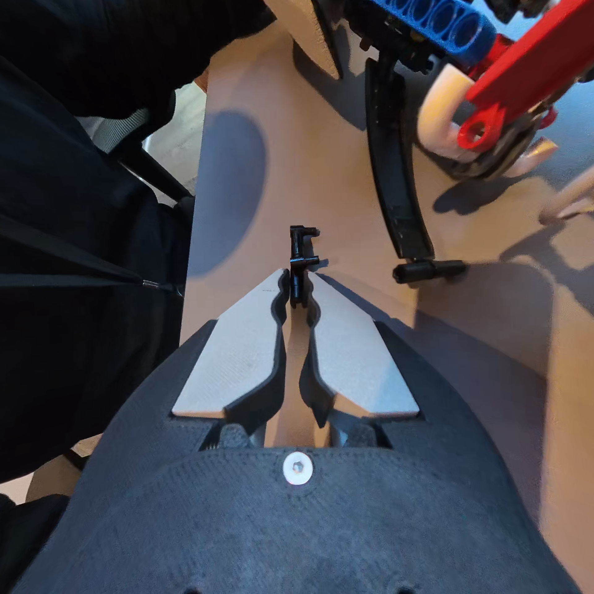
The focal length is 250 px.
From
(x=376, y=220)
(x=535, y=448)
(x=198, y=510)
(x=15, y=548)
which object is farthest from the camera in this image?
(x=15, y=548)

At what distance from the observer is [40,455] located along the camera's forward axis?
0.810 ft

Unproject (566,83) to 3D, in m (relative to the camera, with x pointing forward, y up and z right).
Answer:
(0.061, 0.053, 0.067)

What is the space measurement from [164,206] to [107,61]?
0.162 m

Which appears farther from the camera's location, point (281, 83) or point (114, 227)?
point (114, 227)

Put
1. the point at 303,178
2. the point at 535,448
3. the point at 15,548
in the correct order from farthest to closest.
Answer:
the point at 15,548 → the point at 303,178 → the point at 535,448

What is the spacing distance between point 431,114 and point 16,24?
380mm

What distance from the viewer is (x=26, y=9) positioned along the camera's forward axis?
221mm

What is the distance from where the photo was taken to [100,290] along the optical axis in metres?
0.249

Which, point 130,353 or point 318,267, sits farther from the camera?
point 130,353

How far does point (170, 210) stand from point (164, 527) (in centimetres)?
42.1

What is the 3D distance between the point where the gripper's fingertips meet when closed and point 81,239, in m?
0.235

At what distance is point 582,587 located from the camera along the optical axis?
0.079 meters

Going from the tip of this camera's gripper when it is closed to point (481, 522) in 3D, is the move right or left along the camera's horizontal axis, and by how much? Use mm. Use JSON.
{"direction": "right", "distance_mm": 32}

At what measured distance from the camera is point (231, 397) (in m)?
0.067

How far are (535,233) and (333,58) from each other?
11.5cm

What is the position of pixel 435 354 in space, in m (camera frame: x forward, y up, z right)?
(0.112, -0.026, 0.062)

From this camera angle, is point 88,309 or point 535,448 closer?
point 535,448

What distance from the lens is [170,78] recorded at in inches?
11.62

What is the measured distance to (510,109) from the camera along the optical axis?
63 millimetres

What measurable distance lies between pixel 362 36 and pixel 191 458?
0.165m

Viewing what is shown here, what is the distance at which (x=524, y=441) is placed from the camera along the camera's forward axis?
0.303ft

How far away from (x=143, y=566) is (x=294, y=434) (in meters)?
0.111

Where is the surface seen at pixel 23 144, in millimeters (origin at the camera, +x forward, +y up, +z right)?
(215, 132, -236)

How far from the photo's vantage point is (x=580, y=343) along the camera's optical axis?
3.52 inches

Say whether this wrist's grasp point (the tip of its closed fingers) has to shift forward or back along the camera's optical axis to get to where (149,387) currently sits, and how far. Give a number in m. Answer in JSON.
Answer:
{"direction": "back", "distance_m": 0.083}

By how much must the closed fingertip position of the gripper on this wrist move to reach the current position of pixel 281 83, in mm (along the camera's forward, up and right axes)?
(50, 160, -13)
